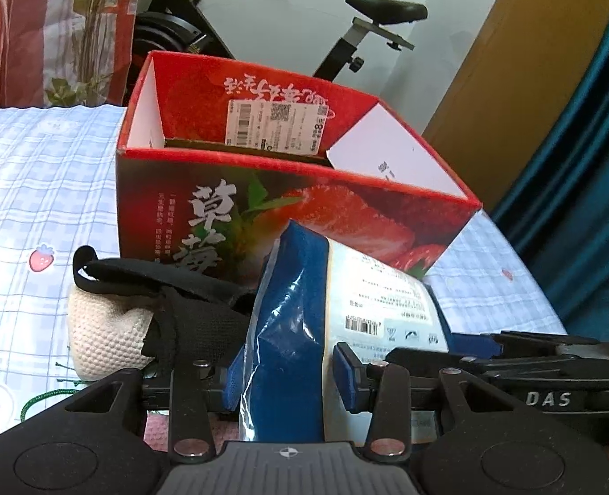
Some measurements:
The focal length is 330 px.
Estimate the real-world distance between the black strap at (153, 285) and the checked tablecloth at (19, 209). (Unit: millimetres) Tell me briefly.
About 220 millimeters.
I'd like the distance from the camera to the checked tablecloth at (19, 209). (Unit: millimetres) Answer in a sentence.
It's roughly 243 millimeters from the lens.
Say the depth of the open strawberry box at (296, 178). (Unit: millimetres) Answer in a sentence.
It's about 205 millimeters away.
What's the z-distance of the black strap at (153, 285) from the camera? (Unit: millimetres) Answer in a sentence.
Its depth is about 175 millimeters.
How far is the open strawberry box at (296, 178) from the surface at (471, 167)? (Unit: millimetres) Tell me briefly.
771 millimeters or so.
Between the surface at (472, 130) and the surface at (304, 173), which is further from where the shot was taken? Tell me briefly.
the surface at (472, 130)
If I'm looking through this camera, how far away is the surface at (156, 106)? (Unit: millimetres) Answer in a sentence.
It's 321 millimeters away.
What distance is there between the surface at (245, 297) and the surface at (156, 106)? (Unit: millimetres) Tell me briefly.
Best guess: 264 millimeters.
